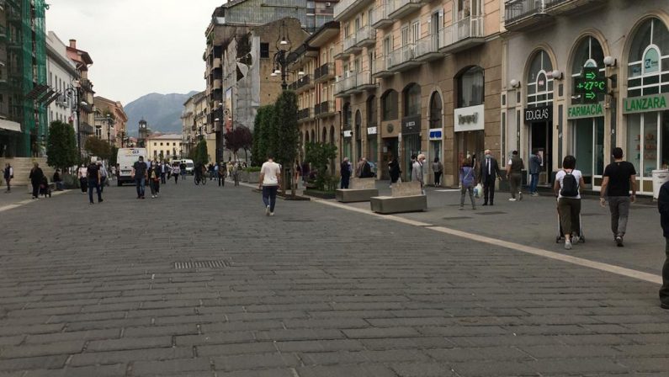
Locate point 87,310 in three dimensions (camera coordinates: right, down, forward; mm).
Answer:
(-2260, 1122, 6129)

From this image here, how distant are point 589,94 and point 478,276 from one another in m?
14.5

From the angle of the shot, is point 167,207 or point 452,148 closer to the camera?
point 167,207

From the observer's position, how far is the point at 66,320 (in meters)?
5.76

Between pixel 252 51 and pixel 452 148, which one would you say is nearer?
pixel 452 148

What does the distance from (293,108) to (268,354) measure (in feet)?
77.9

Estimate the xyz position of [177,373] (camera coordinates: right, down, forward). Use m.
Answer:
(-1.00, 1.17, 4.24)

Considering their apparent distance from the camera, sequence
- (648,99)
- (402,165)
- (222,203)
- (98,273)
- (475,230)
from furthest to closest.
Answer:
(402,165) → (222,203) → (648,99) → (475,230) → (98,273)

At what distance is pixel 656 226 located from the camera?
13734 millimetres

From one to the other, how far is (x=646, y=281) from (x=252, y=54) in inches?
2959

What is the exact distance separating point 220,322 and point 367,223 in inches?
404

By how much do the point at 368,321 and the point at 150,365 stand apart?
1980 millimetres

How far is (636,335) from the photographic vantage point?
536 cm

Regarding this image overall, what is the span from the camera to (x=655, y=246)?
10.9 m

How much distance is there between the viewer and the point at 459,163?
32.2m

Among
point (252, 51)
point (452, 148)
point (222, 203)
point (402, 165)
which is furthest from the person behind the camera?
point (252, 51)

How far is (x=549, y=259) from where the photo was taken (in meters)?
9.82

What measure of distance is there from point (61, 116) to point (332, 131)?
33.8 m

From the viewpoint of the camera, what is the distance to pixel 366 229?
14.2 m

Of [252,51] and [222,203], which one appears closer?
[222,203]

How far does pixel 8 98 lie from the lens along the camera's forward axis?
168ft

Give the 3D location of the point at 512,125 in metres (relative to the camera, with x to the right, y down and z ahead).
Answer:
(7.25, -2.55, 27.16)

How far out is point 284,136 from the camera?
28141mm
